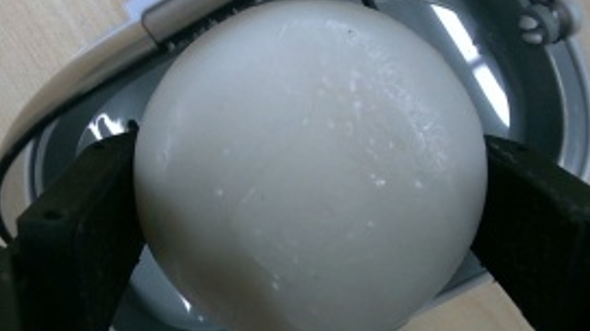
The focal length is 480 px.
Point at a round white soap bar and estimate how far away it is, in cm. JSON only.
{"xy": [312, 166], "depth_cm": 6.9}
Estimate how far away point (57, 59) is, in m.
0.147
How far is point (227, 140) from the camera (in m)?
0.071
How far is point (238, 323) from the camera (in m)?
0.076
